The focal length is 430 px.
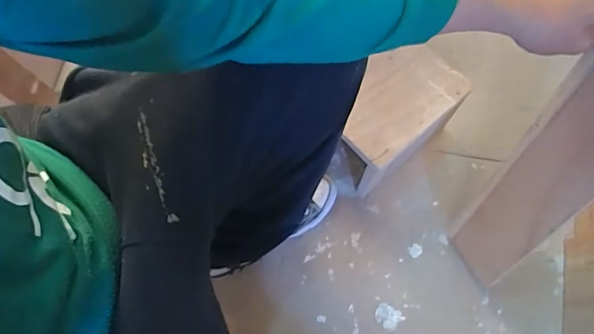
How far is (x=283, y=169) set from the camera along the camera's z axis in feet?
1.654

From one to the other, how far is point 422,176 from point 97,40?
669 mm

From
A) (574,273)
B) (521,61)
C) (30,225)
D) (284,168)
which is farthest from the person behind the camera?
(521,61)

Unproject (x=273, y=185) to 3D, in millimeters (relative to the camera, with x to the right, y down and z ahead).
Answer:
(-28, 24, 525)

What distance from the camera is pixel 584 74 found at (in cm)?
46.2

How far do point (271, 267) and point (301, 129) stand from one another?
1.245 feet

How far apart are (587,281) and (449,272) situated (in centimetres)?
22.3

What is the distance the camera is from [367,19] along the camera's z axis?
36.0cm

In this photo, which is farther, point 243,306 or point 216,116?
point 243,306

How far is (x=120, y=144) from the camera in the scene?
1.395 feet

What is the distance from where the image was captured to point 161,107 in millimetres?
425

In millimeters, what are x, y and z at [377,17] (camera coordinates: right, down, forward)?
(67, -122, 362)

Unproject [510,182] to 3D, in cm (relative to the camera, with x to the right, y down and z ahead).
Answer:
(30.6, 2.3, 60.9)

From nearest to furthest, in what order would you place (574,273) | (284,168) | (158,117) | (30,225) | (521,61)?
(30,225) → (158,117) → (284,168) → (574,273) → (521,61)

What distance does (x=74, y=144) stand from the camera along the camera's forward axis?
45.3 cm

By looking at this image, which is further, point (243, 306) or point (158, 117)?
point (243, 306)

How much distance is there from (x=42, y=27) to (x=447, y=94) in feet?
1.954

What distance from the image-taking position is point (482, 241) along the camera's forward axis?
0.685m

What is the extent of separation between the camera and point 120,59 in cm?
32.0

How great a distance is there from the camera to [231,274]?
74.7cm

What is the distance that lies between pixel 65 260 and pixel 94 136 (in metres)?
0.167

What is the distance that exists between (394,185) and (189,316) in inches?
21.87
